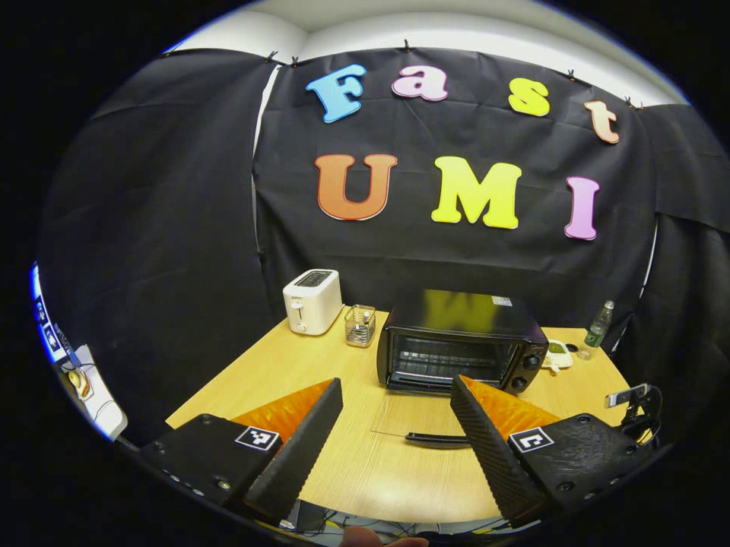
From the wooden desk at pixel (262,371), how far is the spot at pixel (223,236)?
Answer:
529 millimetres
From the spot at pixel (376,307), how far is the white toaster at pixel (312,301)?
Answer:
346 millimetres
From the spot at pixel (490,317), how far is the spot at pixel (423,412)?
Answer:
253 millimetres
From the spot at pixel (236,273), how far is the spot at pixel (287,371)?
Answer:
491 millimetres
camera to the spot at pixel (287,371) longer than camera to the white toaster at pixel (312,301)? True or false?
Answer:
false
